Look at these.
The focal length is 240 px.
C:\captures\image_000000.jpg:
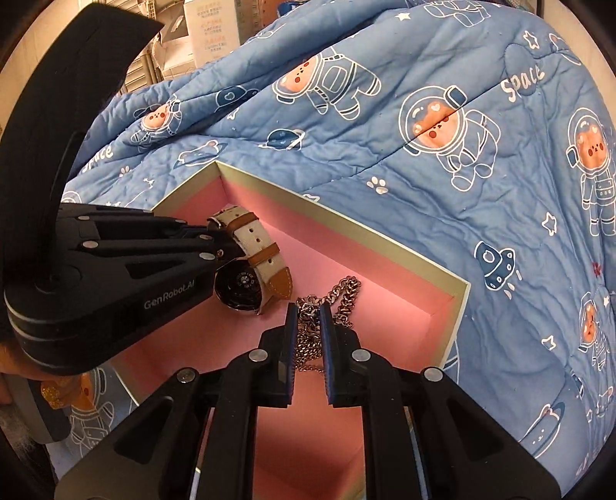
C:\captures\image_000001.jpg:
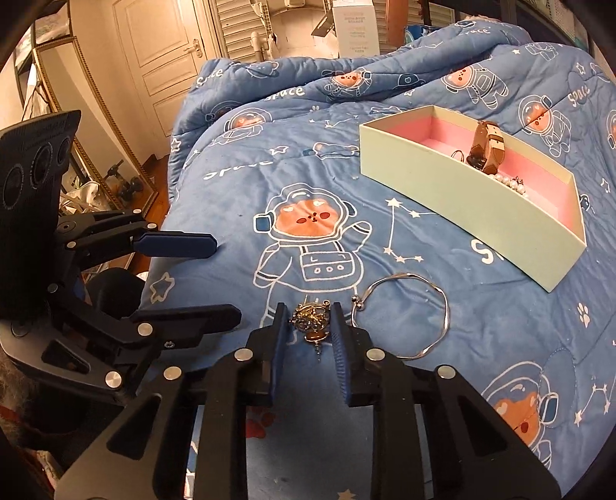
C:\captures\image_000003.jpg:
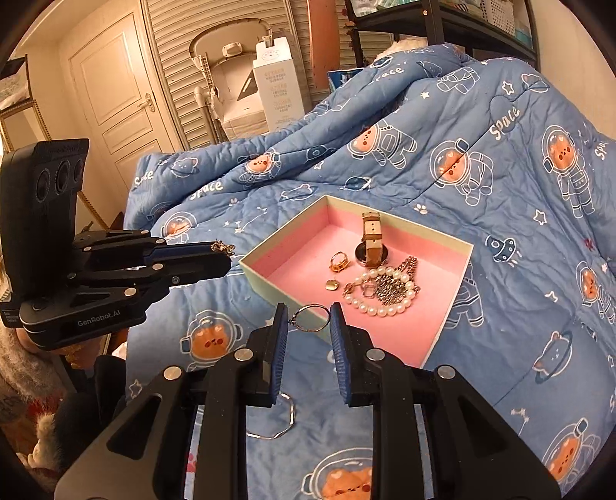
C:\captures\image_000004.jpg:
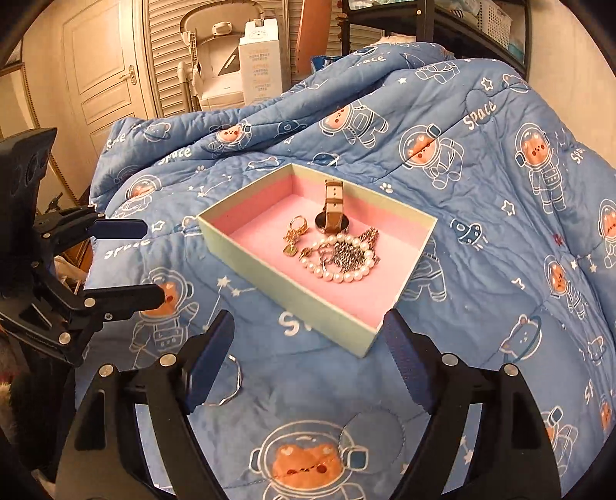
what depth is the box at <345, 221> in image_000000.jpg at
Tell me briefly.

It's 5.3 inches away.

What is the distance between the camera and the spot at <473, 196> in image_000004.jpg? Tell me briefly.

Maybe 11.0 inches.

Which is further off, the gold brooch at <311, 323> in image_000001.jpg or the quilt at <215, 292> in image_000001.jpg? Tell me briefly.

The quilt lies farther out.

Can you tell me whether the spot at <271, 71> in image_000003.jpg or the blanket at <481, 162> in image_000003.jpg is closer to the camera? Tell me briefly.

I'd say the blanket at <481, 162> in image_000003.jpg.

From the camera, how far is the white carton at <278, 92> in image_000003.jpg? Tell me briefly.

Its depth is about 21.8 inches.

